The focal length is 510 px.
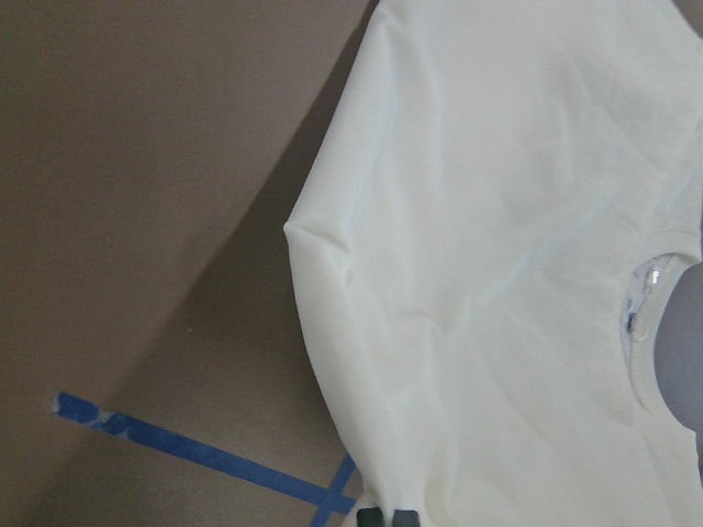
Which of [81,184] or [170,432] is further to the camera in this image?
[170,432]

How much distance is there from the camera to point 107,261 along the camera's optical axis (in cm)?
22.3

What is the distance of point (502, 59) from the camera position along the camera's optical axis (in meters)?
0.31

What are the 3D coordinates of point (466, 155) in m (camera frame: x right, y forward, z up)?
(0.067, 0.298, 0.065)

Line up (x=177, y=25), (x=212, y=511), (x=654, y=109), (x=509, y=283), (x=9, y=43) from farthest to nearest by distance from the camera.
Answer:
(x=654, y=109) > (x=509, y=283) > (x=212, y=511) > (x=177, y=25) > (x=9, y=43)

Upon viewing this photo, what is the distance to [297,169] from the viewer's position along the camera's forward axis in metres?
0.26

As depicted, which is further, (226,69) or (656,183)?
(656,183)

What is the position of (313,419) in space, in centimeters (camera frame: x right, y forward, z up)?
(-2.1, 27.5, -8.3)

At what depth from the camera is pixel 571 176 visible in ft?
1.12

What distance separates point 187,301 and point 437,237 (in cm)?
13.7

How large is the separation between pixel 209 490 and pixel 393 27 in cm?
25.4

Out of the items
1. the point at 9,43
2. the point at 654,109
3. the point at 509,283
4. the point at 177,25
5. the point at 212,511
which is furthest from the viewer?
the point at 654,109

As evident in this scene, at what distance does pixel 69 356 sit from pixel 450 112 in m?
0.23

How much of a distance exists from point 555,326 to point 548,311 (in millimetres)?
12

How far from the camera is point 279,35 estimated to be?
9.91 inches

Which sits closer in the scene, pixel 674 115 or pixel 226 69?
pixel 226 69

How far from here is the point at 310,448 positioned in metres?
0.28

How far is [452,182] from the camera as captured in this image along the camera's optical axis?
11.53 inches

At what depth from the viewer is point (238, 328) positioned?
25.1 cm

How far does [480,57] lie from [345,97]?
98mm

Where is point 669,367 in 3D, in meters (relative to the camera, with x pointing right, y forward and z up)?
(0.264, 0.424, -0.084)

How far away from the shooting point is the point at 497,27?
306mm

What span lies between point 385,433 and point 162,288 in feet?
0.40
